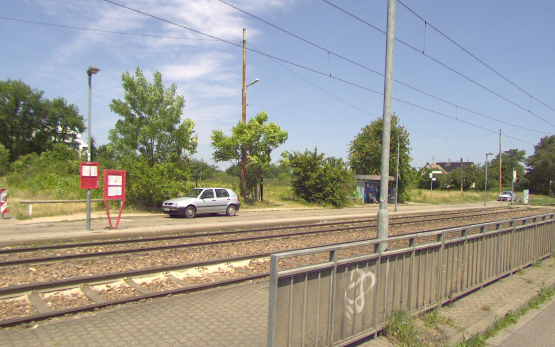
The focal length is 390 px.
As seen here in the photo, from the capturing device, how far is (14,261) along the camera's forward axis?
6.73 metres

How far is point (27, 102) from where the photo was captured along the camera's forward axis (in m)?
52.3

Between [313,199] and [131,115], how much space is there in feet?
48.1

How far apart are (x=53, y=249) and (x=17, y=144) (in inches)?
2227

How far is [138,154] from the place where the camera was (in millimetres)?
19476

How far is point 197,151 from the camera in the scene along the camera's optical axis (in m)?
21.6

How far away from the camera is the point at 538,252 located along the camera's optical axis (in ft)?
25.6

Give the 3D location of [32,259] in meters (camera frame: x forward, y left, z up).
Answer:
(6.94, 4.66, -1.57)

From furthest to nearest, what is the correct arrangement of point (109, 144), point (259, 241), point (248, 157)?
point (248, 157), point (109, 144), point (259, 241)

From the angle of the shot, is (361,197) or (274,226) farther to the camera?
(361,197)

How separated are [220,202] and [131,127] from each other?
5.73m

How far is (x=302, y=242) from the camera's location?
1073cm

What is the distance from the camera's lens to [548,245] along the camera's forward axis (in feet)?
27.8

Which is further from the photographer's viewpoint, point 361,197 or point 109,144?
point 361,197

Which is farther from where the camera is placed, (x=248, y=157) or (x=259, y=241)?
(x=248, y=157)

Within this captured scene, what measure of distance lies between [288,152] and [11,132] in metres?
45.9

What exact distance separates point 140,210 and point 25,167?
1329 inches

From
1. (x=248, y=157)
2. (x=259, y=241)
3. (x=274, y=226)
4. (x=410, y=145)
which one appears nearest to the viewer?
(x=259, y=241)

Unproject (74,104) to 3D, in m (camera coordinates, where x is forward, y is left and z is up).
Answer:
(59.03, 31.99, 10.44)

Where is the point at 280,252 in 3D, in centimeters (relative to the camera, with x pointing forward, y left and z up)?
(892, -7, -175)

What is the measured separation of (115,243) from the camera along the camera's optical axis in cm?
958

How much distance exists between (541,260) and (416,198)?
1474 inches

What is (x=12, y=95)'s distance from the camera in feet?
165
